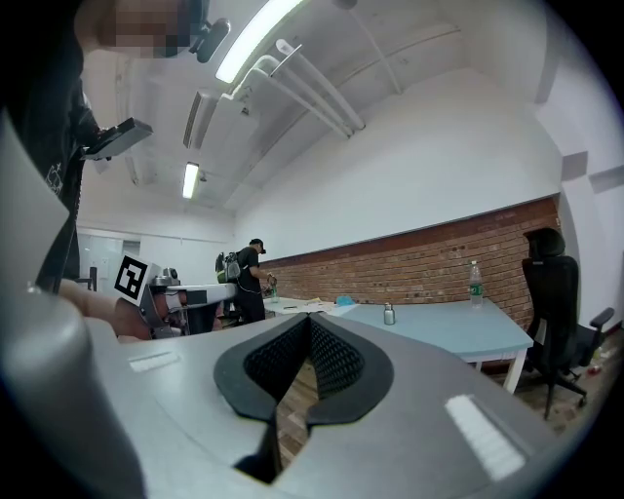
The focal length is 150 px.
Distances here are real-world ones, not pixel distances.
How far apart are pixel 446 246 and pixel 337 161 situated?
146.6 centimetres

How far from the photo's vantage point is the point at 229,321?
276.7cm

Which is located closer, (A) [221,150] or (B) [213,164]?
(A) [221,150]

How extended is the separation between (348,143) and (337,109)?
43.4 cm

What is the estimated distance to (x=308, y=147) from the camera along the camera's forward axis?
206.4 cm

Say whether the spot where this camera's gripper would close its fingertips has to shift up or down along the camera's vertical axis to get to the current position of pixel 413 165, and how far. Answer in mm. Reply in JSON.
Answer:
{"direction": "up", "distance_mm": 765}

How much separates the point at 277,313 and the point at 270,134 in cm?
249.4

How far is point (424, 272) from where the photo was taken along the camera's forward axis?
106.3 centimetres

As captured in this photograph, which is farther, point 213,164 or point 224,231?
point 224,231

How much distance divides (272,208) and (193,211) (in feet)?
8.385

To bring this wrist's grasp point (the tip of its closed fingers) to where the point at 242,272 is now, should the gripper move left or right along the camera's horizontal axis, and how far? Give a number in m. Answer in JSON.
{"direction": "left", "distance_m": 0.712}

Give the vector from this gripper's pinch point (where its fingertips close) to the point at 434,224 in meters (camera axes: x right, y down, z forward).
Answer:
(0.971, -0.218, 0.834)

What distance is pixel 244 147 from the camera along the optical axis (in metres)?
2.099

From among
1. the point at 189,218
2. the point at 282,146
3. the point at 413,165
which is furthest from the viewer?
the point at 189,218

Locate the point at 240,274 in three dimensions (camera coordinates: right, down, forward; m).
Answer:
(-0.736, 0.302, 1.462)

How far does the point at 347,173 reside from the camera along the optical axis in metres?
1.539

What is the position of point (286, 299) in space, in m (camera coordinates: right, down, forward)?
(-0.353, 0.800, 2.103)

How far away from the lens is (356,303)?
1468 millimetres

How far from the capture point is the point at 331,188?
5.517 feet

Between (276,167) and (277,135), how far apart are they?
0.655 m

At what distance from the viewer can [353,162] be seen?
58.79 inches

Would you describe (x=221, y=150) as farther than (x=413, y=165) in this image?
Yes

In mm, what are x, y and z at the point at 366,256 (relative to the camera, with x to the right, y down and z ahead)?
(579, 113, 1467)

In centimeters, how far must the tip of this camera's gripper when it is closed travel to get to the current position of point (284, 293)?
242.9

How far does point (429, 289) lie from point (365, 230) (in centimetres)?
78.4

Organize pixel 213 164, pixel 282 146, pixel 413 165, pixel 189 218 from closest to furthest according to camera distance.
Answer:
pixel 413 165, pixel 282 146, pixel 213 164, pixel 189 218

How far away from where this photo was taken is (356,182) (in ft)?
4.774
